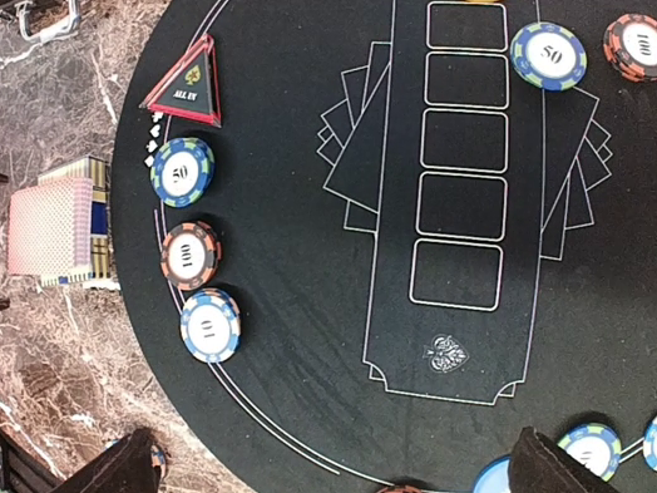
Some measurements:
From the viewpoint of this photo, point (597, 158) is 19.3 centimetres away.
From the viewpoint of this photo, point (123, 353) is 27.8 centimetres away.
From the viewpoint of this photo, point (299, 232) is 24.0 centimetres away.
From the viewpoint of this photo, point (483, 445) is 20.3 centimetres away.
